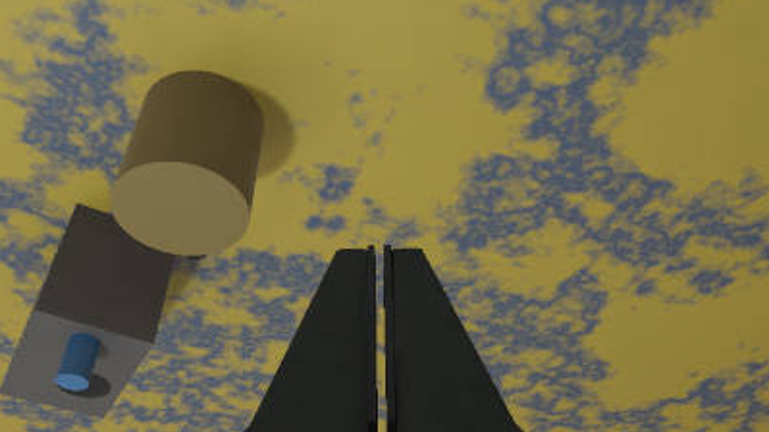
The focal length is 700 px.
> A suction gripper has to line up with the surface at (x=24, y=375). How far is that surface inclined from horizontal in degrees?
About 0 deg.
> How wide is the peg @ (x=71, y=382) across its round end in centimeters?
About 1.5 cm.
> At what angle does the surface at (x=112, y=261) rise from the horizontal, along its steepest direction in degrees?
About 90 deg.
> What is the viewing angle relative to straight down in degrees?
About 47 deg.
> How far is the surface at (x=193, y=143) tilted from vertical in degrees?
About 0 deg.
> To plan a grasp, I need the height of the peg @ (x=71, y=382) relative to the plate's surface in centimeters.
About 2.3 cm.
